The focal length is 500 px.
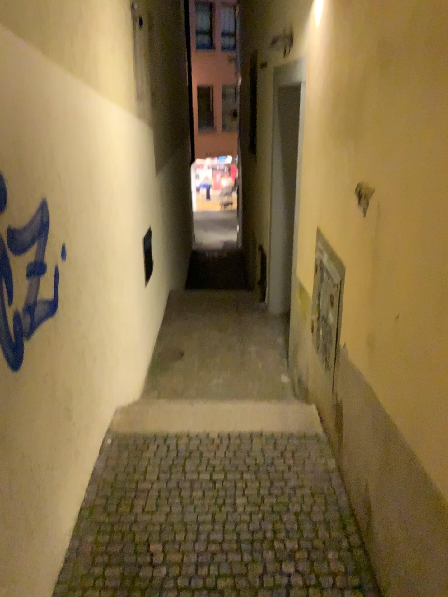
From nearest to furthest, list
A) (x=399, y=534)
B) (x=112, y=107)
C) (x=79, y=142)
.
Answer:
(x=399, y=534)
(x=79, y=142)
(x=112, y=107)

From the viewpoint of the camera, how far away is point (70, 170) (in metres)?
2.37

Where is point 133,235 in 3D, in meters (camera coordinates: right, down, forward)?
(-0.74, -0.46, 4.09)

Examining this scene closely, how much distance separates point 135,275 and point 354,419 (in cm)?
238

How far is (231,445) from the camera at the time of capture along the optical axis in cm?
298

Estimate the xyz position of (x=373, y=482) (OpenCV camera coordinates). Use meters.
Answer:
(0.64, 0.81, 2.12)

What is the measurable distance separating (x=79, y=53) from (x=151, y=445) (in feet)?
7.27

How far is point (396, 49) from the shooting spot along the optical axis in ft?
5.86

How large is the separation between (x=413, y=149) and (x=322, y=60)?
182cm

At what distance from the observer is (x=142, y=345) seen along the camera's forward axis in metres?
4.59

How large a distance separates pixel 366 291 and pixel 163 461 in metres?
1.50

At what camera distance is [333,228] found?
2828mm

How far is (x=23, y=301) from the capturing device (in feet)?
5.69

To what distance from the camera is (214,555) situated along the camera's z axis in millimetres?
2197

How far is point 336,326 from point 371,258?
0.75m

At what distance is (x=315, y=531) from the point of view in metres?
2.28

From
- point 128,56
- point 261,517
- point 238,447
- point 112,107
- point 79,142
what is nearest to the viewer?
point 261,517

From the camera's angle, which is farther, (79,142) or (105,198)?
(105,198)

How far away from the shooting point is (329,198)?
2.95 meters

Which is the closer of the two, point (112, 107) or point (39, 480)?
point (39, 480)

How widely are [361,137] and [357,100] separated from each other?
0.20m

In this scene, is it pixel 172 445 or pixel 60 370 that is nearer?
pixel 60 370

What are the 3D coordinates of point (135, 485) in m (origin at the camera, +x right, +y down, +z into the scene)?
(-0.46, 1.01, 2.60)
